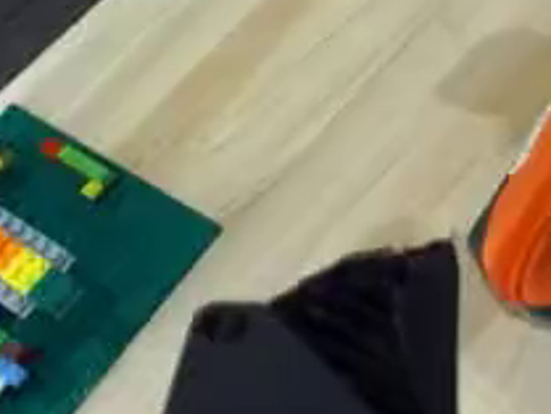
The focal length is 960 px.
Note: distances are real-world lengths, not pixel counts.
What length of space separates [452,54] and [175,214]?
16.6cm

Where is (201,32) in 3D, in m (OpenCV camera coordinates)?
(-0.040, -0.099, 0.564)

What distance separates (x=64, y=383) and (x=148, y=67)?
185mm

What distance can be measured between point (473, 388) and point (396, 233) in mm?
88

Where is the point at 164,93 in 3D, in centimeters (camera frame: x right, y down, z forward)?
(-5.9, -6.3, 54.9)

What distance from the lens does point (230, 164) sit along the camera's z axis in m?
0.51

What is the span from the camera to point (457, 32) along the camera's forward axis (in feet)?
1.67

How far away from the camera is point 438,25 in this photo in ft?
1.69

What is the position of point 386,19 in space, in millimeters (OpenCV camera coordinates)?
(61, -103, 527)

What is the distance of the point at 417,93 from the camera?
49.6 centimetres

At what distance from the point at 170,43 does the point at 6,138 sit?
102 millimetres

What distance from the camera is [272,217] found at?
0.49 m

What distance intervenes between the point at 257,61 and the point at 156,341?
0.16 meters

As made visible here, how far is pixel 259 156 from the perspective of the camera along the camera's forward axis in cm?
50.8

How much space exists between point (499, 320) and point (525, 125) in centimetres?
10.5

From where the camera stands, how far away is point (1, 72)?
189.5 centimetres

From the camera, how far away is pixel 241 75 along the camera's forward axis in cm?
53.9

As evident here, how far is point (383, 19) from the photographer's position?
52.7 centimetres
